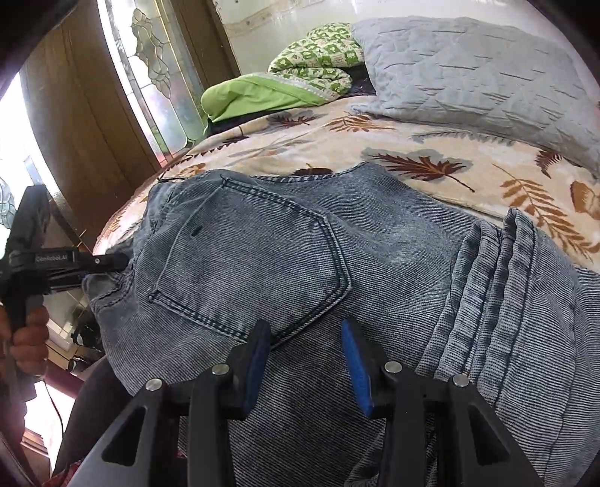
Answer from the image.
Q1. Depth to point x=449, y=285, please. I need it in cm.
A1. Around 11.0 cm.

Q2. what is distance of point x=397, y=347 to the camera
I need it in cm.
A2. The camera is 10.0 cm from point x=397, y=347.

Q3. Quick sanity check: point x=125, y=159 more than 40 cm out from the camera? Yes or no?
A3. Yes.

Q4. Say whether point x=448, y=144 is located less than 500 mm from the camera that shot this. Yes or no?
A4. Yes.

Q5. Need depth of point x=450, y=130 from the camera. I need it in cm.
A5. Depth: 30.7 cm.

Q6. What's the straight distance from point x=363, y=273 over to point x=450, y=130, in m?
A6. 0.388 m

